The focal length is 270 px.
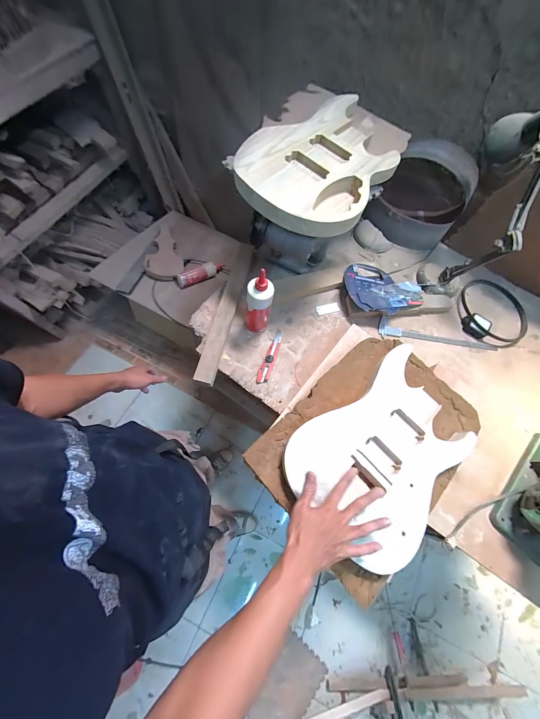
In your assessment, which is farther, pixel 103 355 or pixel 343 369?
pixel 103 355

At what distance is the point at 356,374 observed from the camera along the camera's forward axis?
0.664 metres

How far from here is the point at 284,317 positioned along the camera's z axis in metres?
0.830

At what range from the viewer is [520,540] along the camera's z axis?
24.93 inches

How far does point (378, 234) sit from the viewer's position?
0.963 meters

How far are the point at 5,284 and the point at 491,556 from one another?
182.5 cm

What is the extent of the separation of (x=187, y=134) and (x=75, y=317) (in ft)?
3.426

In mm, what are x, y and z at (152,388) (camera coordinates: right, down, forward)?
(-602, 149, 1368)

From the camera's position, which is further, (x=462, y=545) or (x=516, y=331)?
(x=516, y=331)

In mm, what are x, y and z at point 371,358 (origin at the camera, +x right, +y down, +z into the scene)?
(260, -2, 684)

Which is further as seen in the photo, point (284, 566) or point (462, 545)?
point (462, 545)

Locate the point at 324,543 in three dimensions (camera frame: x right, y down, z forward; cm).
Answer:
(8.5, 28.6, 41.4)

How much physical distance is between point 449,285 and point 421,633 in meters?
1.406

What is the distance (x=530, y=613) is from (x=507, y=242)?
157.6cm

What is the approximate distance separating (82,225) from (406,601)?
2254 millimetres

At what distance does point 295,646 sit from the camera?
3.540ft

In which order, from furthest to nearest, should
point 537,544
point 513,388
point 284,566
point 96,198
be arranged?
1. point 96,198
2. point 513,388
3. point 537,544
4. point 284,566

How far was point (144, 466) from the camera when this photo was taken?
34.6 cm

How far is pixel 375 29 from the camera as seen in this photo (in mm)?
718

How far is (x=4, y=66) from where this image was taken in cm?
73.8

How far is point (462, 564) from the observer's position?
1.199 m

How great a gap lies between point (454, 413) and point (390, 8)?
1.020 m

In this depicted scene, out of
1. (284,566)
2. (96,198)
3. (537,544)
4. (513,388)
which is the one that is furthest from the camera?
(96,198)
